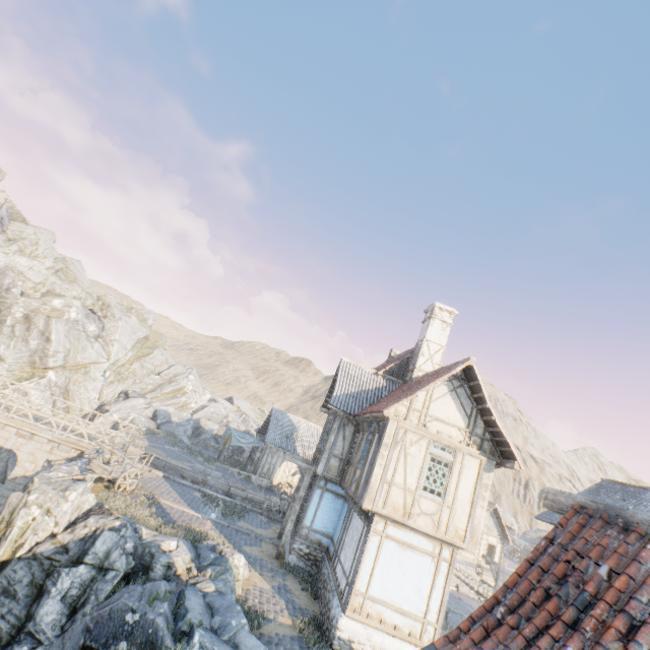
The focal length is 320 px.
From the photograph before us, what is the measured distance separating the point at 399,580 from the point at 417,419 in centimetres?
502

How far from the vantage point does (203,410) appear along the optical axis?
41.5 meters

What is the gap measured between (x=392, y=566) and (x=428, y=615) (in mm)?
1732

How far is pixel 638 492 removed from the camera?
1497cm

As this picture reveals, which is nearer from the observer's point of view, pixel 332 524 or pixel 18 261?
pixel 332 524

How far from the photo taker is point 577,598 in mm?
3471

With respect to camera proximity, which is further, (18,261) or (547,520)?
(18,261)

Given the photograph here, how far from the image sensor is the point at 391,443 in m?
11.4

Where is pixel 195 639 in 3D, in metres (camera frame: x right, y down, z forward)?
(-2.98, 7.23, 7.48)

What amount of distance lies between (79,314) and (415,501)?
40222 mm

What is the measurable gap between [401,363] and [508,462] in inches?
339

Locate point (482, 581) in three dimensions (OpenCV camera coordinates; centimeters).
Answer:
(1391, 2259, 2862)

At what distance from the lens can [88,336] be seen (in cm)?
3616

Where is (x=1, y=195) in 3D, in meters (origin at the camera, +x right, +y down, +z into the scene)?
(-30.23, -12.10, 30.38)

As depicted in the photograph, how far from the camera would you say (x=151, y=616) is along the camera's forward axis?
26.2 feet

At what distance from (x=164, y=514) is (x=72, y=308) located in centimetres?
3155

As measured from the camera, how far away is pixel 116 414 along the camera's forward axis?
34.0m

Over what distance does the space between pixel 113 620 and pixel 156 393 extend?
33482mm

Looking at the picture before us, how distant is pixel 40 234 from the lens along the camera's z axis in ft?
122

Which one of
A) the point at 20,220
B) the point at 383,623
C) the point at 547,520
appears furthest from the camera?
the point at 20,220

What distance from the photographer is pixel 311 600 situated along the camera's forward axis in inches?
479

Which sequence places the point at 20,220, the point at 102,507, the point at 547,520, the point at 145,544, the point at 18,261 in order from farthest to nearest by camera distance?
the point at 20,220 → the point at 18,261 → the point at 547,520 → the point at 102,507 → the point at 145,544

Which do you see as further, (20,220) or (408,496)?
(20,220)
